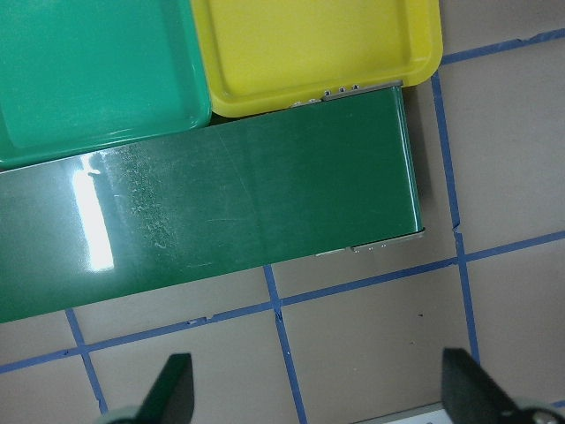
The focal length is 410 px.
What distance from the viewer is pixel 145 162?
40.2 centimetres

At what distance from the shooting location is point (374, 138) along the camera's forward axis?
41.1cm

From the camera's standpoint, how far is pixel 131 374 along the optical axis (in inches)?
20.35

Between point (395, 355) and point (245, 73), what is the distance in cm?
39.6

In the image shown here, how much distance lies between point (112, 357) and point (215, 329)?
5.27 inches

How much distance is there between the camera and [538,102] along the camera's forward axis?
1.581 ft

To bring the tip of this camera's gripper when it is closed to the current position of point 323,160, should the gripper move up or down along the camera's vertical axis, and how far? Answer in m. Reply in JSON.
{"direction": "up", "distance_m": 0.111}

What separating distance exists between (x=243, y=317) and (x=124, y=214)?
19.7 centimetres

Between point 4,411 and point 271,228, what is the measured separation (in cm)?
42.7

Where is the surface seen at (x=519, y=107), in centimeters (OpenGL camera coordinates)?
(27.8, 12.5, -48.2)

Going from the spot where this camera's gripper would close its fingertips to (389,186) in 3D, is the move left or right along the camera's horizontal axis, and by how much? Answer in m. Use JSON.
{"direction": "right", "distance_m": 0.096}

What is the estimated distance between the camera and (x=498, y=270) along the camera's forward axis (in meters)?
0.519

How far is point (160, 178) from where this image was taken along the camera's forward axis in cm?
40.6

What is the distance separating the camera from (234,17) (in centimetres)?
44.4

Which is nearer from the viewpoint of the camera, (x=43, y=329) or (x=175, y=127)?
(x=175, y=127)

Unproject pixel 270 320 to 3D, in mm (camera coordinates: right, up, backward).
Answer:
(-17, -134, -514)

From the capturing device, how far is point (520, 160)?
1.620ft

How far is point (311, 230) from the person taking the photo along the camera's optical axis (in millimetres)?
421

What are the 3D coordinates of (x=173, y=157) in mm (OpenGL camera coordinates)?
(-108, 55, -403)

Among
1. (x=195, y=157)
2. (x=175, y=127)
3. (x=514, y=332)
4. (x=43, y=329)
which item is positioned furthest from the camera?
(x=514, y=332)

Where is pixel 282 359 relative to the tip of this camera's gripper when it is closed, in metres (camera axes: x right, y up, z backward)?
(-0.014, -0.130, -0.365)

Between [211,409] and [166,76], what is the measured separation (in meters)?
0.415

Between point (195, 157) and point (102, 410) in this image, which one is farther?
point (102, 410)

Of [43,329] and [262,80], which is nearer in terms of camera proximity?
[262,80]

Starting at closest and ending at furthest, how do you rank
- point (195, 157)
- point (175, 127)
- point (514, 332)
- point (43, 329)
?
point (195, 157) → point (175, 127) → point (43, 329) → point (514, 332)

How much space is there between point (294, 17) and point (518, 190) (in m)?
0.337

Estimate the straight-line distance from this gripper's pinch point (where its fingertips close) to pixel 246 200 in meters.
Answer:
0.267
